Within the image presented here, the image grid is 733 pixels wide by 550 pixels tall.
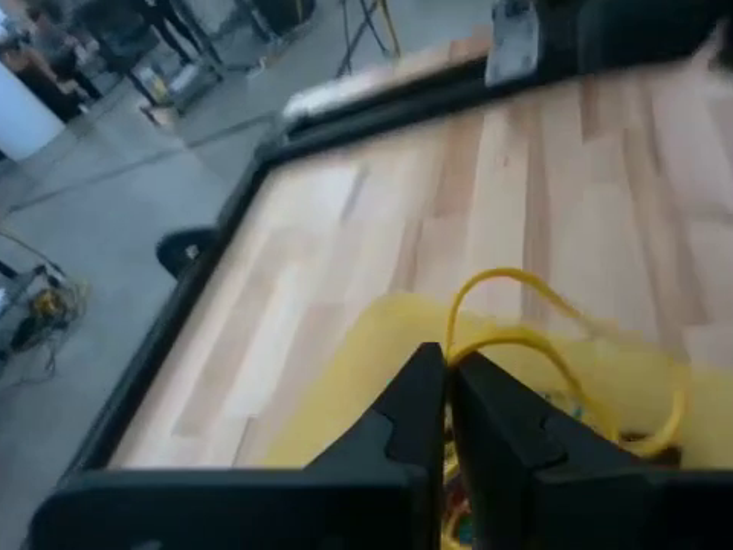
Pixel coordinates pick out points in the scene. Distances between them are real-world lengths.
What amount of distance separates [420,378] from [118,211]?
3560 mm

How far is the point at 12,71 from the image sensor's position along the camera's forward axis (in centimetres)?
444.4

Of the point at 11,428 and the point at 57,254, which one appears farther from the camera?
the point at 57,254

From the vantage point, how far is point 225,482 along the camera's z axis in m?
0.035

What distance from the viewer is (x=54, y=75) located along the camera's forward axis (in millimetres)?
4440

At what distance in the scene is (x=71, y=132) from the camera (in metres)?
5.298

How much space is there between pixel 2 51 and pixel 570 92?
539.0 cm

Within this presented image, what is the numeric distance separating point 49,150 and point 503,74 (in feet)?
19.347

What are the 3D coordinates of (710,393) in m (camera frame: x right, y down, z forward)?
(0.161, 0.055, 0.218)

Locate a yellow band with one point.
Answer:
[523,306]

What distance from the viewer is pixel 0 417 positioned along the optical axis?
227.2cm

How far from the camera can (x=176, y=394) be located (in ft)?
1.345

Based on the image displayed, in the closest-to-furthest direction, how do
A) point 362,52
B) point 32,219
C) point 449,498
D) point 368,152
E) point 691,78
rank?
point 449,498
point 691,78
point 368,152
point 362,52
point 32,219

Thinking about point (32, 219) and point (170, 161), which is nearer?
point (170, 161)

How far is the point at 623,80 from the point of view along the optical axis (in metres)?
0.396

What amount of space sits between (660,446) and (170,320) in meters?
0.400

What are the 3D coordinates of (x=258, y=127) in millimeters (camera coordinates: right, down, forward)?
(-649, -898, 3070)

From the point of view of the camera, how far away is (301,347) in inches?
14.73
